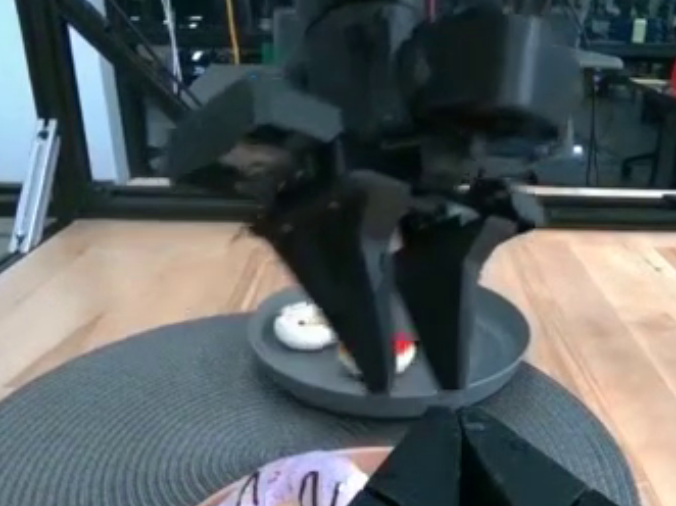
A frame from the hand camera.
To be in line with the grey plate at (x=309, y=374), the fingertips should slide 0.068 meters left.
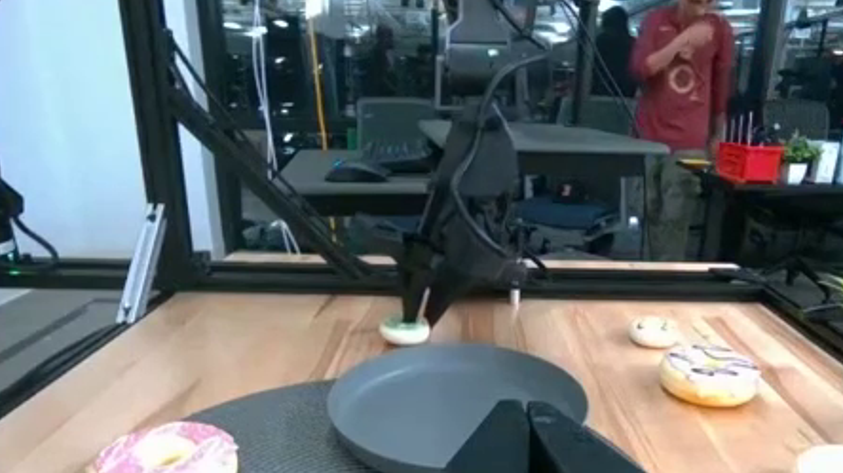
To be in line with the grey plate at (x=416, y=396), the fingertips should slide 0.054 meters left.
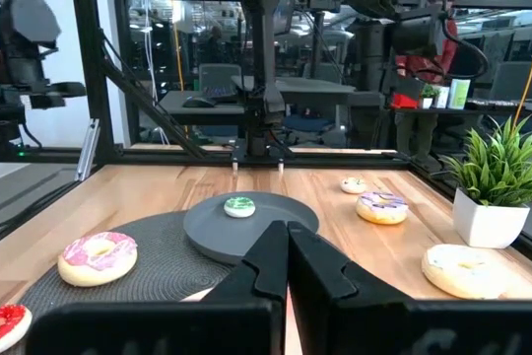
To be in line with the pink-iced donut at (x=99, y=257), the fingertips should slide 0.189 meters left.
